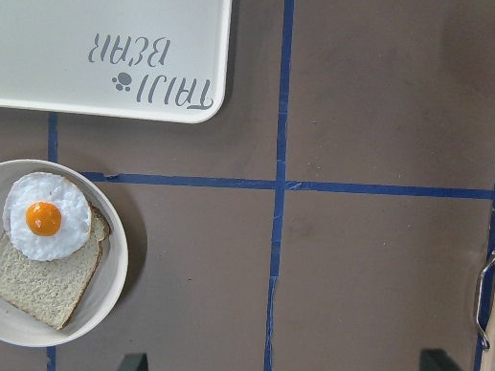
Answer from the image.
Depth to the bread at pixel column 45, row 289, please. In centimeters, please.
46.9 centimeters.
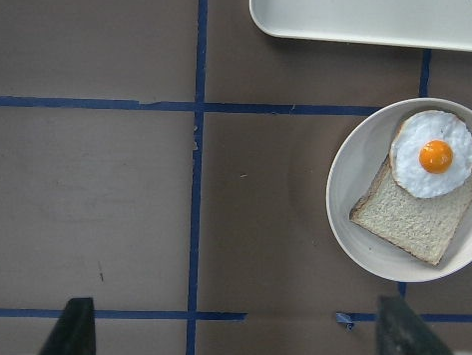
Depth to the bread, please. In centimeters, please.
49.8 centimeters.
